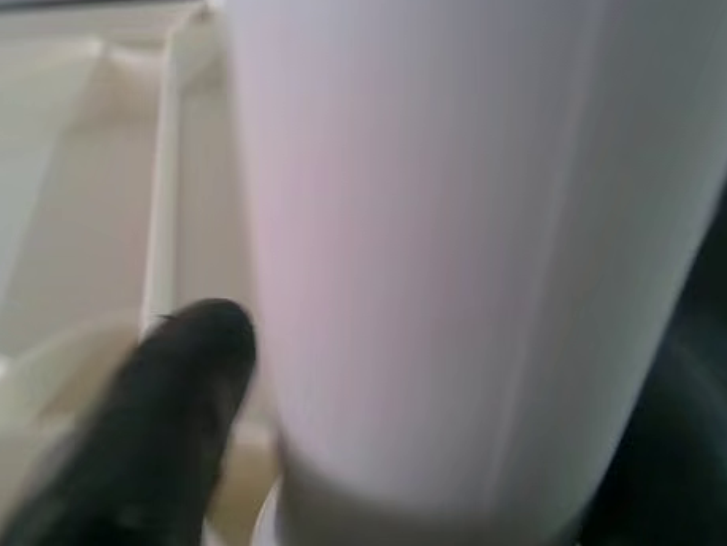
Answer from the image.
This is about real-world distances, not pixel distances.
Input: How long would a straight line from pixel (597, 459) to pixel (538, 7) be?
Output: Roughly 4.1 centimetres in a straight line.
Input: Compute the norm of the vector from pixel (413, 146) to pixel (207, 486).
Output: About 3.9 centimetres apart.
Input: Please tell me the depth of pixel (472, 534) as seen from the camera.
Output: The depth is 6.2 centimetres.
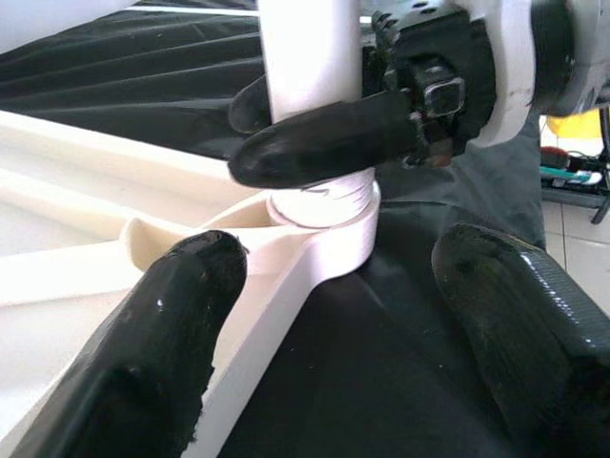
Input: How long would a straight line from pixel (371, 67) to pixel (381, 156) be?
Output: Roughly 4.2 centimetres in a straight line.
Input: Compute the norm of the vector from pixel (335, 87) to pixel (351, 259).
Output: About 9.1 centimetres apart.
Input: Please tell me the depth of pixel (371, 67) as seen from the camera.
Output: The depth is 15.3 centimetres.
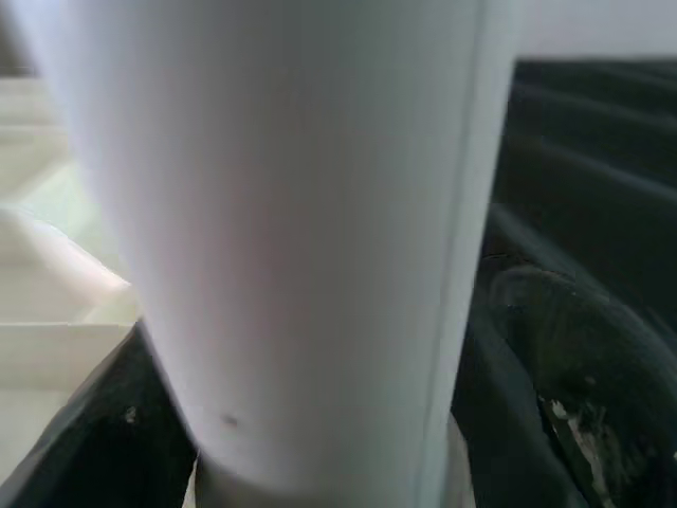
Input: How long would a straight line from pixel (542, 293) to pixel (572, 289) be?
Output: Roughly 0.4 centimetres in a straight line.
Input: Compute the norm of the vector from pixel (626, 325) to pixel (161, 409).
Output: About 6.7 centimetres apart.
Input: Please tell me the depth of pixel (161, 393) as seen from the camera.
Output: The depth is 6.1 centimetres.
